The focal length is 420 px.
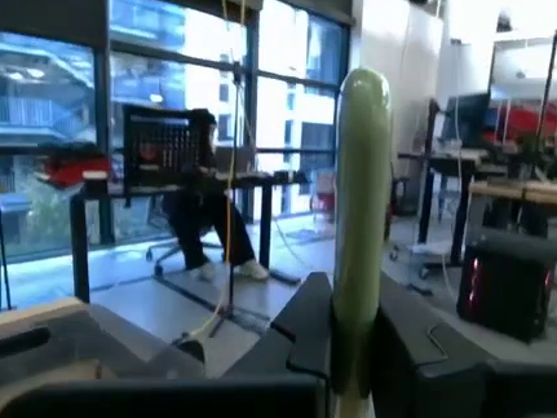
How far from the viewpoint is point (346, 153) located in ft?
0.233

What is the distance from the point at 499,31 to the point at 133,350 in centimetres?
552.8

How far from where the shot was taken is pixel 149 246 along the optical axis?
3.541 meters

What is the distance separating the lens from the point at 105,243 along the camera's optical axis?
352.7 centimetres

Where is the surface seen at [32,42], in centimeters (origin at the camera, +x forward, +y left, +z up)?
(304.9, 171.6, 116.6)

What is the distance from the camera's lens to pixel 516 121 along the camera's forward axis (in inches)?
138.75

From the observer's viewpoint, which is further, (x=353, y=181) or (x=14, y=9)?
(x=14, y=9)

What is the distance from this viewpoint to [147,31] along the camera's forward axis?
11.483 feet

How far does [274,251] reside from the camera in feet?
12.088

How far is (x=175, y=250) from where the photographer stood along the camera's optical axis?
10.906ft

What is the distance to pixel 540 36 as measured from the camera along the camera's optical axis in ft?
14.160

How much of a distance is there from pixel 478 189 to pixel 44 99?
10.167ft

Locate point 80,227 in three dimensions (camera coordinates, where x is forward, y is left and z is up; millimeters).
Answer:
(2271, 1041, -97)

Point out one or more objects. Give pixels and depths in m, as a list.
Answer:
- green-handled utensil (363,207): 0.072 m

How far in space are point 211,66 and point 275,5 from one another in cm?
111.0

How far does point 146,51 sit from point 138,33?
5.64 inches

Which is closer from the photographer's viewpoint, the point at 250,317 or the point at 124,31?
the point at 250,317
